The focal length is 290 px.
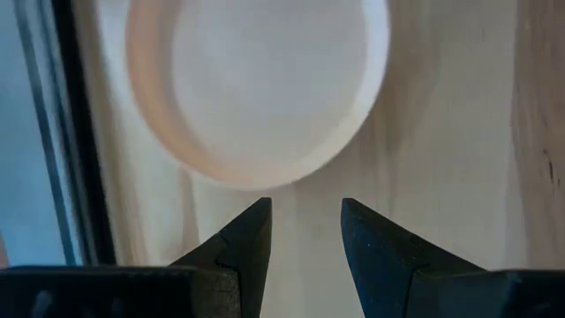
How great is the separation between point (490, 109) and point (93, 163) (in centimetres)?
31.3

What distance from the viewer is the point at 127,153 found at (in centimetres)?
25.2

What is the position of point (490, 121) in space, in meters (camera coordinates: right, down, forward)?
(0.125, -0.024, 0.172)

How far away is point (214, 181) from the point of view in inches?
8.32

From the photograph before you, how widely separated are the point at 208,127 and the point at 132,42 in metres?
0.08

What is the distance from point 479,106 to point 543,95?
0.03 m

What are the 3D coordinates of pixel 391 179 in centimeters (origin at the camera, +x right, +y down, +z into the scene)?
(7.3, 1.2, 19.3)

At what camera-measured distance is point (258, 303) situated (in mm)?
80

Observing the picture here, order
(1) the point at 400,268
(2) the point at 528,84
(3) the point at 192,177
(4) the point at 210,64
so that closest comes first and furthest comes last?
1. (1) the point at 400,268
2. (2) the point at 528,84
3. (4) the point at 210,64
4. (3) the point at 192,177

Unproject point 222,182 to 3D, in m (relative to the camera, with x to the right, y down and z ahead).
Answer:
(-0.046, 0.015, 0.210)

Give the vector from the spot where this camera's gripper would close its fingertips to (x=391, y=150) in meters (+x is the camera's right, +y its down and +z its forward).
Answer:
(0.061, -0.026, 0.081)

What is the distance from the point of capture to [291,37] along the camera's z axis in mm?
196

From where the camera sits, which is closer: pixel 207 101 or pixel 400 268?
pixel 400 268

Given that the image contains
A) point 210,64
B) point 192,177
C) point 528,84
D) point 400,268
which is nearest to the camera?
point 400,268

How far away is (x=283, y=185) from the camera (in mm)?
216

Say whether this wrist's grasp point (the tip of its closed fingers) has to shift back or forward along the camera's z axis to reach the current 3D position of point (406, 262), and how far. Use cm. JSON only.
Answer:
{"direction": "back", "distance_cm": 4.8}

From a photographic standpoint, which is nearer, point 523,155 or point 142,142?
point 523,155

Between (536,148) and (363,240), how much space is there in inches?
6.07

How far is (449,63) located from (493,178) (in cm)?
7.7

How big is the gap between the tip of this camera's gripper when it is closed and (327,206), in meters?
0.10

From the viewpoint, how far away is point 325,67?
0.19 m

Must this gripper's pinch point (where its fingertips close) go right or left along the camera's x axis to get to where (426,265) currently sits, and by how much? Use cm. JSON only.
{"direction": "right", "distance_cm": 2.0}

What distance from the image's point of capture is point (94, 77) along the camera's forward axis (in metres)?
0.25

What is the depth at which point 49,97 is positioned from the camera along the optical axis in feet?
0.81

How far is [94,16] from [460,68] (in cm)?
28.1

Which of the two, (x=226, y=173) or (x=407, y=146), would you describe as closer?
(x=407, y=146)

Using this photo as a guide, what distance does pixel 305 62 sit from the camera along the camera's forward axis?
19.6 centimetres
